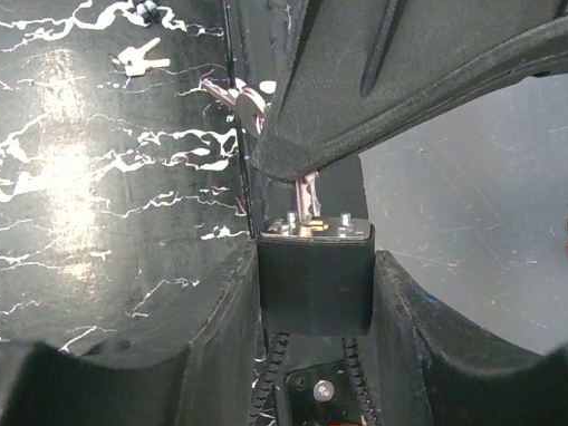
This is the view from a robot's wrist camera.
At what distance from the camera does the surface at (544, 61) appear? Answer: 11.4 centimeters
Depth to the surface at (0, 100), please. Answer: 43.0 centimeters
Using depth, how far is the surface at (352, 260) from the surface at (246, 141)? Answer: 35.8 centimeters
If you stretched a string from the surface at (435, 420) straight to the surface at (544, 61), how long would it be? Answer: 9.6 centimeters
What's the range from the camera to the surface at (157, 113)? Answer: 45.7 centimeters
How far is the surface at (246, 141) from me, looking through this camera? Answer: 47.4 centimeters
